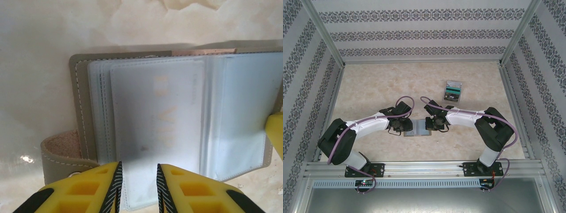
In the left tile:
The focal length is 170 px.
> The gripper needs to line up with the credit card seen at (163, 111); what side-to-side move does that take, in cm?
1.4 cm to the right
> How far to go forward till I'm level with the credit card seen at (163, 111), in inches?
~0.9 in
